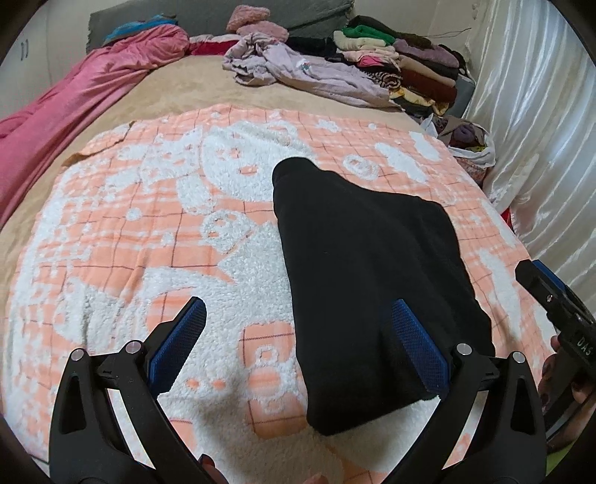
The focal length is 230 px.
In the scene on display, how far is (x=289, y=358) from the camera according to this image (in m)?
0.18

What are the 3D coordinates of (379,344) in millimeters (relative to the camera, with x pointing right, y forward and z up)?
(59, 144, -76)

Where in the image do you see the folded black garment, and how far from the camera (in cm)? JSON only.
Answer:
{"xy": [364, 268], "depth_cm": 18.1}

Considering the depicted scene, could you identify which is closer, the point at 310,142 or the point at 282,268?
the point at 282,268

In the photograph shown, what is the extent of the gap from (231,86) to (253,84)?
0.228ft

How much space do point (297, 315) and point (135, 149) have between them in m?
0.40

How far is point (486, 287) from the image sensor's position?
0.834ft

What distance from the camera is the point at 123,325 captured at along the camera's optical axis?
6.18 inches

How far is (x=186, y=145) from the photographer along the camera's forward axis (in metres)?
0.34

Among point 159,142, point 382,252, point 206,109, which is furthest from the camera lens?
point 206,109

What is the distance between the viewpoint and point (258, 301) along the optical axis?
0.21m

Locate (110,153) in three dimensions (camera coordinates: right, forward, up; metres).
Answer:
(-0.353, 0.303, 0.158)

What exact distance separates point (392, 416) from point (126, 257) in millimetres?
309

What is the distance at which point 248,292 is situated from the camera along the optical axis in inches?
8.25

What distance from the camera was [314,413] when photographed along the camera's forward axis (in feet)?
0.41

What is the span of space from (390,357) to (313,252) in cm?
10.4

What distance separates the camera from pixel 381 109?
2.165ft

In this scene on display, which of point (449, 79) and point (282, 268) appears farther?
point (449, 79)
